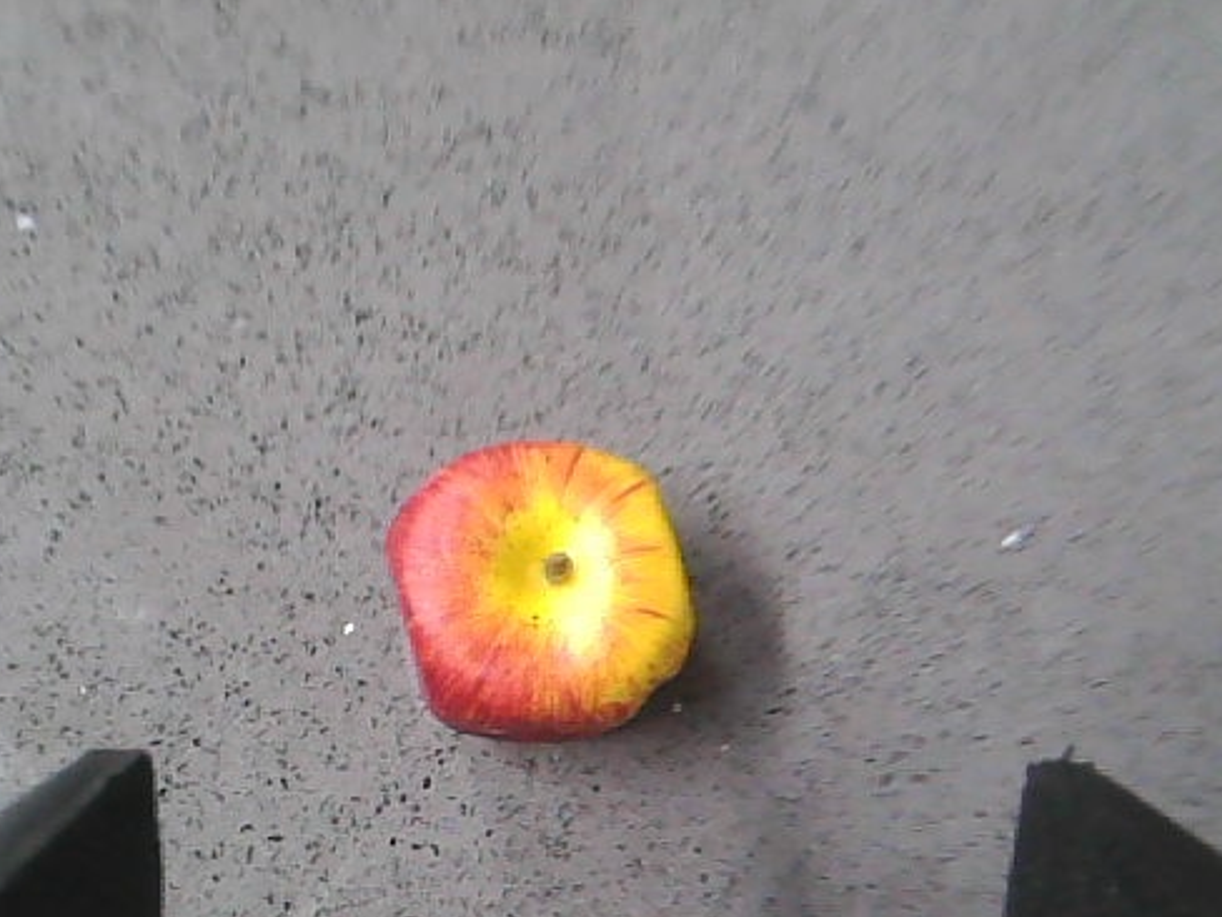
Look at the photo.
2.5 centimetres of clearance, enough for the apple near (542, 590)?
No

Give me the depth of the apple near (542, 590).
Close to 256 millimetres.

